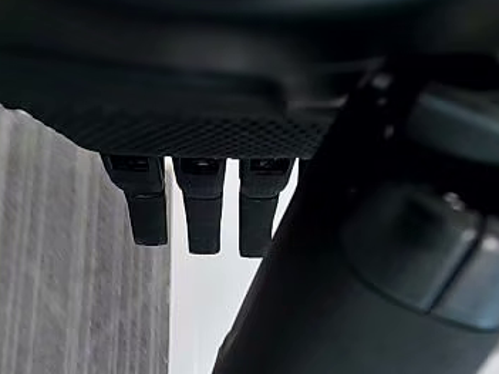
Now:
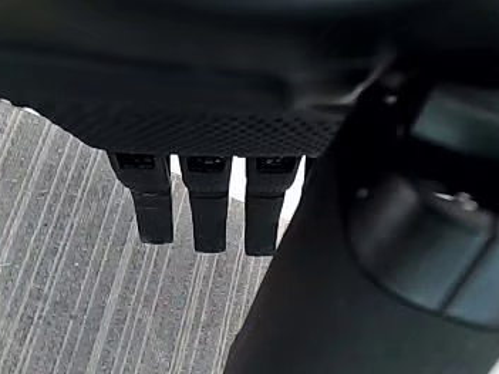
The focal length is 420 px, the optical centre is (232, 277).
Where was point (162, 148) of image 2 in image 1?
on the gripper
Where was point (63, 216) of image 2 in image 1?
out of view
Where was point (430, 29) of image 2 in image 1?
on the gripper
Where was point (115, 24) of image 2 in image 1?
on the gripper
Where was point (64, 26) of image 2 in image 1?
on the gripper
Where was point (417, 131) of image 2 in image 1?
on the gripper
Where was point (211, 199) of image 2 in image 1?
on the gripper
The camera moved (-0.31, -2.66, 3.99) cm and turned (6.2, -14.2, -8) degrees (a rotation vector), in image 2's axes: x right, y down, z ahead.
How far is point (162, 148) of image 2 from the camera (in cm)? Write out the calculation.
Same point in image 1: it moves with the camera, so can't triangulate
Estimated depth ≈ 8.0 cm
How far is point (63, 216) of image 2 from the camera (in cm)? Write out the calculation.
Same point in image 1: out of view, so can't triangulate
Estimated depth ≈ 60.3 cm
